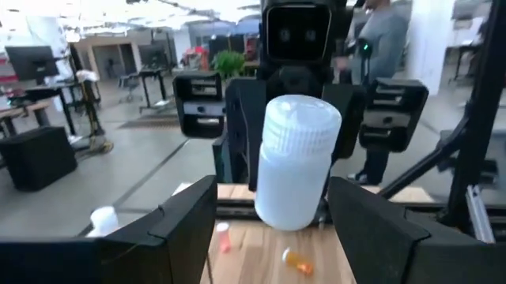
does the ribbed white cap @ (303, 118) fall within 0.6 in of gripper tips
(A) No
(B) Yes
A
